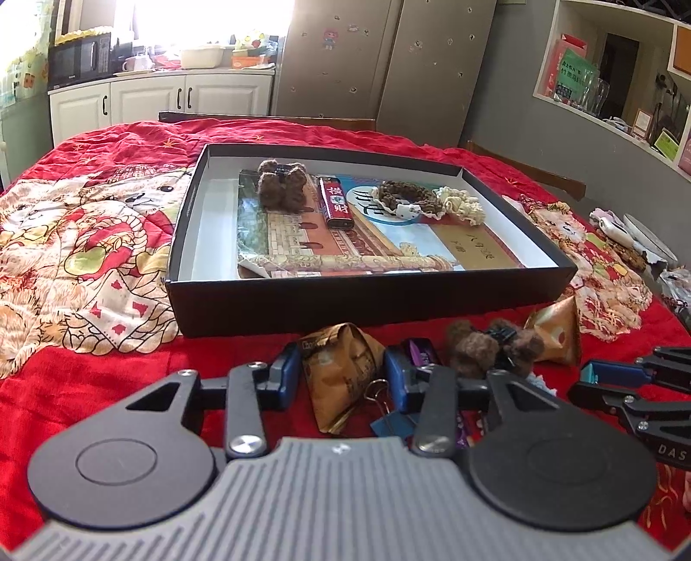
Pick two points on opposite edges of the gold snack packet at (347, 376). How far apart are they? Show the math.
Physical span: about 3.3 cm
Edge pixels: (308, 386), (379, 369)
Span in the image = sqrt((379 - 308)^2 + (386 - 369)^2) = 73 px
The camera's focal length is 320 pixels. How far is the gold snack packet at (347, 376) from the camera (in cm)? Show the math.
Distance from the camera = focal length * physical span / span in the image = 320 * 3.3 / 73 = 14.5 cm
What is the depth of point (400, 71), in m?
1.191
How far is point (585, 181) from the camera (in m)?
0.872
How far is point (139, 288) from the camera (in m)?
0.182
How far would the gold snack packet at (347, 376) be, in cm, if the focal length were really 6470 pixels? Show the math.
Distance from the camera = focal length * physical span / span in the image = 6470 * 3.3 / 73 = 292.5 cm
